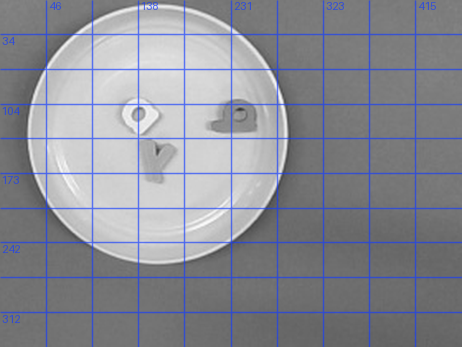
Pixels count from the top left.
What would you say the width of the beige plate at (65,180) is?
roughly 0.199m
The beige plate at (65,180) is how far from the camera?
roughly 0.515m
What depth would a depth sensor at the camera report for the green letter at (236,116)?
roughly 0.496m
